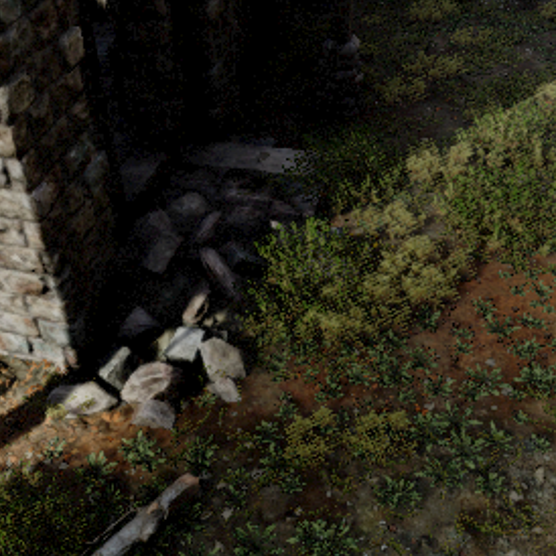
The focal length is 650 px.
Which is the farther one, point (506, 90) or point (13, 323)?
point (506, 90)

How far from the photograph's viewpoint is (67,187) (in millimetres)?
6250

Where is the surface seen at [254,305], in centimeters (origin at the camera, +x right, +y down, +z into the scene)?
(-30, 33, 769)

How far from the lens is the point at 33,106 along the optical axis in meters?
5.50

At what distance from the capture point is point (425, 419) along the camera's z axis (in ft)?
21.3

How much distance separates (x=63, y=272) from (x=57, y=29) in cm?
229

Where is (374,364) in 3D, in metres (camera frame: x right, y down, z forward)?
(0.99, 0.91, 6.92)

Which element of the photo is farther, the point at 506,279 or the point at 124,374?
the point at 506,279

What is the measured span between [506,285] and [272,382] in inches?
121

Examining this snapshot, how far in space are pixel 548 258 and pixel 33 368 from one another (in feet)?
20.6

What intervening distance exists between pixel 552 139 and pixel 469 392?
17.1 feet

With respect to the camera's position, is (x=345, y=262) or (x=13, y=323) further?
(x=345, y=262)

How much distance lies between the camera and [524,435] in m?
6.31

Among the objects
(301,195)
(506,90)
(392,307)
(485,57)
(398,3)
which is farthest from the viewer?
(398,3)

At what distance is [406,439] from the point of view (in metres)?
6.33

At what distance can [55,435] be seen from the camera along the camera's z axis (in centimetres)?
652

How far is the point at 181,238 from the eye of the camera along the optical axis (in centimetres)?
798

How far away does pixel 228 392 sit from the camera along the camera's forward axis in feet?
22.2

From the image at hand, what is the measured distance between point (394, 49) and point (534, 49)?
2731 millimetres

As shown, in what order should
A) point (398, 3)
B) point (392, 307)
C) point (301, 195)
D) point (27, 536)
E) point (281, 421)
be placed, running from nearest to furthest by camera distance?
point (27, 536), point (281, 421), point (392, 307), point (301, 195), point (398, 3)

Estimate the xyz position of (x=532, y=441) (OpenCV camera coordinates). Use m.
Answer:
(2.36, 1.53, 6.26)

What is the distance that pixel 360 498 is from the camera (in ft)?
19.3

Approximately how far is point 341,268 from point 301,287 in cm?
53
